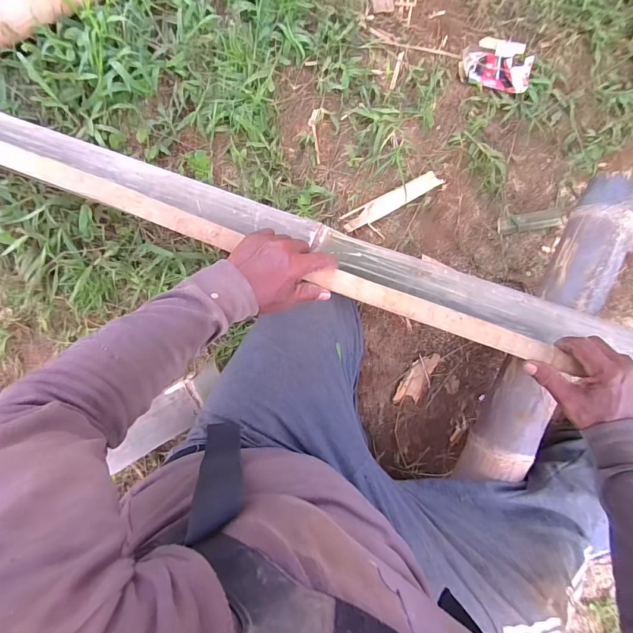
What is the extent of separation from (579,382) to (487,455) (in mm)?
223

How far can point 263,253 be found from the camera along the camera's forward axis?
1.308ft

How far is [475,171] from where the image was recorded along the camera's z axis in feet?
2.325

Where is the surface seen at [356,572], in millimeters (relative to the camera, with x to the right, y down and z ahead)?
(25, 164, 227)

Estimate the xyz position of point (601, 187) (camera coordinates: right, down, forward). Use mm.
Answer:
(482, -219, 596)

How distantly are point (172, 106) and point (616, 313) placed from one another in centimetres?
101.5

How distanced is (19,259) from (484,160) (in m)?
0.898

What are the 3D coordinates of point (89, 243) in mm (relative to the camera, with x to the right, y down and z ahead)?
(-420, -136, 653)

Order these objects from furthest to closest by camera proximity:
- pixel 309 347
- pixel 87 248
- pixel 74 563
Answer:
pixel 87 248 → pixel 309 347 → pixel 74 563

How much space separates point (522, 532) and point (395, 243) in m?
0.518

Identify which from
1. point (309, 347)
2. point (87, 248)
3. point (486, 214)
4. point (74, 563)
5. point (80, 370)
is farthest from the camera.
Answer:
point (486, 214)

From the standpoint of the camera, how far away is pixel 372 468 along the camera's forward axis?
1.644 feet

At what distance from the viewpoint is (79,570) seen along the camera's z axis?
0.148 meters

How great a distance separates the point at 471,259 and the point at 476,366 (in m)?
0.216

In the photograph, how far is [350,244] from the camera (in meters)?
0.522

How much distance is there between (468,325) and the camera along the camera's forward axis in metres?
0.445

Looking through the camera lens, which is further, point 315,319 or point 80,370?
point 315,319

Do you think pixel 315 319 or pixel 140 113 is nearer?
pixel 315 319

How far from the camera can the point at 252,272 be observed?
1.271ft

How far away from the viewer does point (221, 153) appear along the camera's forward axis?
0.695m

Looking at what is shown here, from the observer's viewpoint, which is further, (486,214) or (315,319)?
(486,214)

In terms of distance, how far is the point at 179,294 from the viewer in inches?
13.91

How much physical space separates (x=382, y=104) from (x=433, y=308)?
47.8 centimetres
